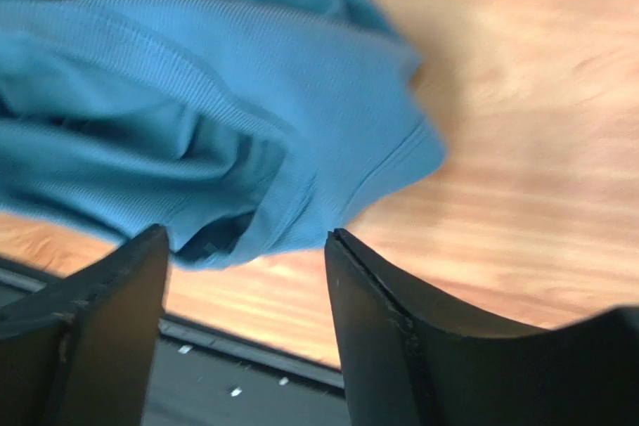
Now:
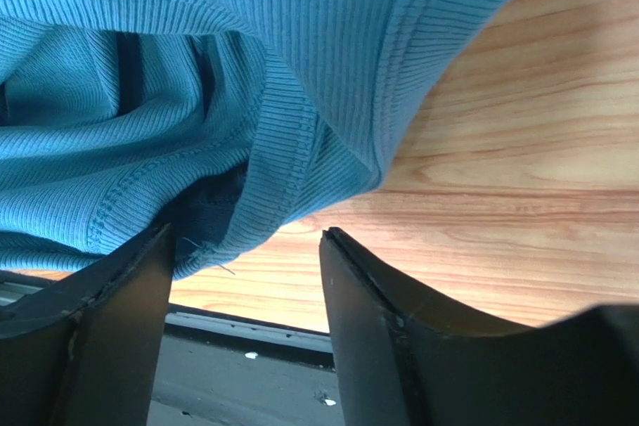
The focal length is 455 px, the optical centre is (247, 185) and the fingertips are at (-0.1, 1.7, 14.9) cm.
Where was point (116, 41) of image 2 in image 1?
[198, 118]
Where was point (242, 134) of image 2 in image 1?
[250, 194]
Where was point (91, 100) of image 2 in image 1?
[168, 144]
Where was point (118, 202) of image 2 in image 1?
[175, 217]
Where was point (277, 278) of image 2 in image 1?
[229, 294]
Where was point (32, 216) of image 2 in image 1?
[117, 209]
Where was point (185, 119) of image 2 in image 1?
[221, 175]
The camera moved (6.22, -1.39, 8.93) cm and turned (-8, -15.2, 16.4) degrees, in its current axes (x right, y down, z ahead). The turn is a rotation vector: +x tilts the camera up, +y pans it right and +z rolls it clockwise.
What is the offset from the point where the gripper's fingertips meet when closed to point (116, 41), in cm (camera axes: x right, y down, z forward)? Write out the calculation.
In image 1: (198, 118)
Lens distortion: small
Without the rotation = (198, 118) rotated by (8, 15.2, -16.4) degrees = (291, 51)
Parallax in x = 291 − 116 = 175 px
Pixels from centre = 291 − 247 = 44 px
Depth = (focal length × move right − pixels from centre × move ahead) / parallax = (455 × 6.22 − 44 × 8.93) / 175 = (2830.1 − 392.92) / 175 = 2437.18 / 175 = 13.9 cm
Right of the camera = (x − centre x) × depth / focal length = (116 − 247) × 13.9 / 455 = -4.0 cm
Down from the camera = (y − centre y) × depth / focal length = (41 − 185) × 13.9 / 455 = -4.4 cm
Offset = (right, down, depth) − fingertips = (-4.0, -4.4, 13.9) − (-0.1, 1.7, 14.9) = (-3.9, -6.1, -1.0) cm
Would the fingertips close on that exact spot? no
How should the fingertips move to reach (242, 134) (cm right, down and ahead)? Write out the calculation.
In image 1: (250, 194)
Lens distortion: small
Without the rotation = (250, 194) rotated by (8, 15.2, -16.4) degrees = (366, 111)
Parallax in x = 366 − 242 = 124 px
Pixels from centre = 366 − 247 = 119 px
Depth = (focal length × move right − pixels from centre × move ahead) / parallax = (455 × 6.22 − 119 × 8.93) / 124 = (2830.1 − 1062.67) / 124 = 1767.43 / 124 = 14.3 cm
Right of the camera = (x − centre x) × depth / focal length = (242 − 247) × 14.3 / 455 = -0.2 cm
Down from the camera = (y − centre y) × depth / focal length = (134 − 185) × 14.3 / 455 = -1.6 cm
Offset = (right, down, depth) − fingertips = (-0.2, -1.6, 14.3) − (-0.1, 1.7, 14.9) = (-0.1, -3.3, -0.6) cm
Would the fingertips close on that exact spot? no
